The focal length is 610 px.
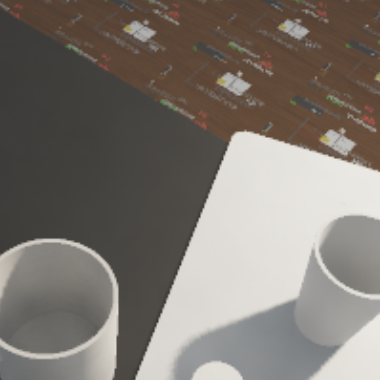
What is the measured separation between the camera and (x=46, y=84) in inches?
25.79

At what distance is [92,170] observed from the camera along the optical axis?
1.922ft

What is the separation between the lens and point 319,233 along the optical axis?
442 mm

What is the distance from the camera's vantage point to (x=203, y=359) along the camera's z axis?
46.8cm

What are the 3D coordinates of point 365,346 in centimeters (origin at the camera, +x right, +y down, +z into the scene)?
(14.4, 12.8, 49.4)

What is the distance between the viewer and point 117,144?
2.009 feet

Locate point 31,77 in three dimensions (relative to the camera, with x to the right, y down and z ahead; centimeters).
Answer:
(-16.7, -11.6, 66.0)

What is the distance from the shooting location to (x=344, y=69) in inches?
77.70

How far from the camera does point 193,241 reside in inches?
21.36

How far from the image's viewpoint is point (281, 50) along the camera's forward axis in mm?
1998

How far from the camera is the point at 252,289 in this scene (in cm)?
51.7
